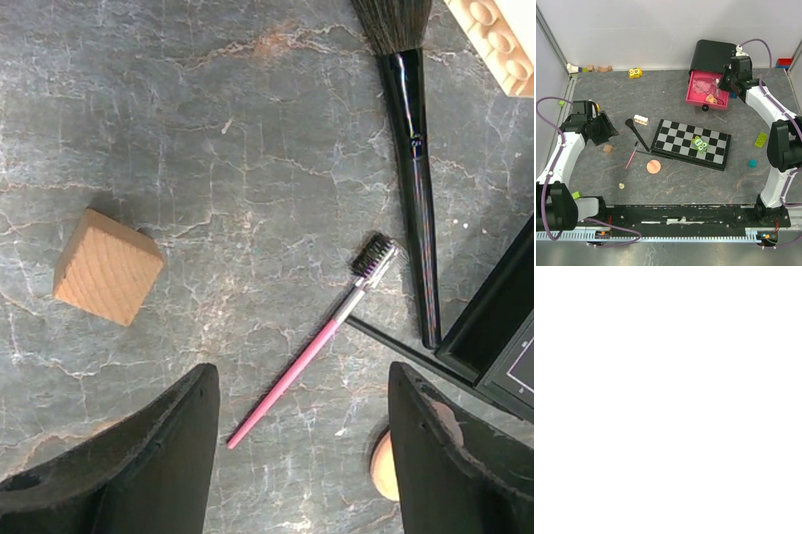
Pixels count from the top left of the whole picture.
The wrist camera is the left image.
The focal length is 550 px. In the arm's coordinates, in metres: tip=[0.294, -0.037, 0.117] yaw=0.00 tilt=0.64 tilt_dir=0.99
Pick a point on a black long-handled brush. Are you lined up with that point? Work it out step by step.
Black long-handled brush: pixel (410, 177)
Where the gripper would land if lowered straight down: (212, 267)
Gap right in the picture ≈ 0.092 m
Gap up in the picture ≈ 0.035 m
Picture right, in the arm's axes = (cos(yaw), sin(yaw)) = (cos(0.00), sin(0.00)) = (1.000, 0.000)
Picture up, in the arm's axes = (-sin(yaw), cos(yaw)) = (0.000, 1.000)
Move = gap right * picture right + gap up * picture up = 0.092 * (1.000, 0.000) + 0.035 * (0.000, 1.000) = (0.092, 0.035) m
Goal = tip + move = (0.294, -0.037) + (0.092, 0.035) = (0.386, -0.002) m
Distance to move = sqrt(0.092^2 + 0.035^2) = 0.098 m
Lined up (within 0.02 m)? 0.098 >= 0.02, so no
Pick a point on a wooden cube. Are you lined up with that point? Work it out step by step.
Wooden cube: pixel (106, 265)
Where the gripper would land if lowered straight down: (212, 267)
Gap right in the picture ≈ -0.045 m
Gap up in the picture ≈ 0.015 m
Picture right, in the arm's axes = (cos(yaw), sin(yaw)) = (cos(0.00), sin(0.00)) = (1.000, 0.000)
Picture up, in the arm's axes = (-sin(yaw), cos(yaw)) = (0.000, 1.000)
Move = gap right * picture right + gap up * picture up = -0.045 * (1.000, 0.000) + 0.015 * (0.000, 1.000) = (-0.045, 0.015) m
Goal = tip + move = (0.294, -0.037) + (-0.045, 0.015) = (0.249, -0.022) m
Distance to move = sqrt((-0.045)^2 + 0.015^2) = 0.047 m
Lined up (within 0.02 m)? 0.047 >= 0.02, so no
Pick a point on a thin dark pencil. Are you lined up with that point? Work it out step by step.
Thin dark pencil: pixel (397, 346)
Where the gripper would land if lowered straight down: (212, 267)
Gap right in the picture ≈ 0.098 m
Gap up in the picture ≈ -0.058 m
Picture right, in the arm's axes = (cos(yaw), sin(yaw)) = (cos(0.00), sin(0.00)) = (1.000, 0.000)
Picture up, in the arm's axes = (-sin(yaw), cos(yaw)) = (0.000, 1.000)
Move = gap right * picture right + gap up * picture up = 0.098 * (1.000, 0.000) + (-0.058) * (0.000, 1.000) = (0.098, -0.058) m
Goal = tip + move = (0.294, -0.037) + (0.098, -0.058) = (0.392, -0.095) m
Distance to move = sqrt(0.098^2 + (-0.058)^2) = 0.114 m
Lined up (within 0.02 m)? 0.114 >= 0.02, so no
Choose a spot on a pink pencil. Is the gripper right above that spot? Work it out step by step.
Pink pencil: pixel (308, 349)
Where the gripper would land if lowered straight down: (212, 267)
Gap right in the picture ≈ 0.044 m
Gap up in the picture ≈ -0.049 m
Picture right, in the arm's axes = (cos(yaw), sin(yaw)) = (cos(0.00), sin(0.00)) = (1.000, 0.000)
Picture up, in the arm's axes = (-sin(yaw), cos(yaw)) = (0.000, 1.000)
Move = gap right * picture right + gap up * picture up = 0.044 * (1.000, 0.000) + (-0.049) * (0.000, 1.000) = (0.044, -0.049) m
Goal = tip + move = (0.294, -0.037) + (0.044, -0.049) = (0.338, -0.086) m
Distance to move = sqrt(0.044^2 + (-0.049)^2) = 0.066 m
Lined up (within 0.02 m)? 0.066 >= 0.02, so no
